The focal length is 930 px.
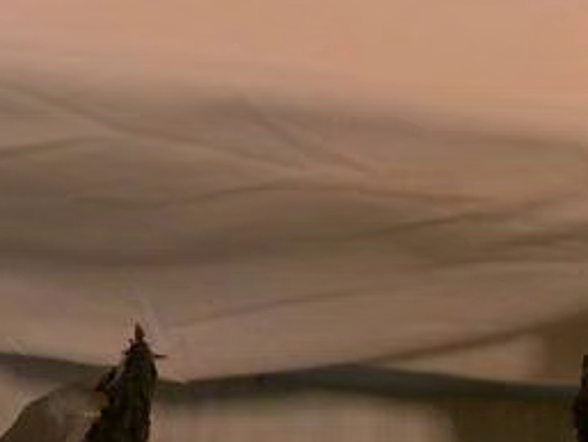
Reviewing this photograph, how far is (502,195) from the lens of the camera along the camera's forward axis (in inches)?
13.97

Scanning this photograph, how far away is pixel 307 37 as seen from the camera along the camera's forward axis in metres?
0.352

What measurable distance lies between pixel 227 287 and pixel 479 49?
167 mm

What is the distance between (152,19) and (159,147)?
0.049 metres

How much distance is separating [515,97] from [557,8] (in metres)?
0.041

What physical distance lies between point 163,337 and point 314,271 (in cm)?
10.8

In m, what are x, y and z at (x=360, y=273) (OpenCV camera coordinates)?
(0.029, 0.024, 0.415)

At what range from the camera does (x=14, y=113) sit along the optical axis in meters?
0.360

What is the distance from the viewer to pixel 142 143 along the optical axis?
0.362 m

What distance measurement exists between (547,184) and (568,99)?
0.032 meters

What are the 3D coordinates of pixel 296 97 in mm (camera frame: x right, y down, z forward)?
(0, -45, 347)

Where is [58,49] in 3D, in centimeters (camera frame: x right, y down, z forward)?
(-9.0, -6.5, 35.4)

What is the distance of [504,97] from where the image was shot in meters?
0.340

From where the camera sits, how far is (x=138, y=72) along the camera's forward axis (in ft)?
1.153

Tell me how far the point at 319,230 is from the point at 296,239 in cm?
1.4

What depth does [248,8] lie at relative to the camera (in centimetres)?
35.8

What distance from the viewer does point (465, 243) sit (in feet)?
1.253

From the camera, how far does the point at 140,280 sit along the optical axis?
0.449 meters
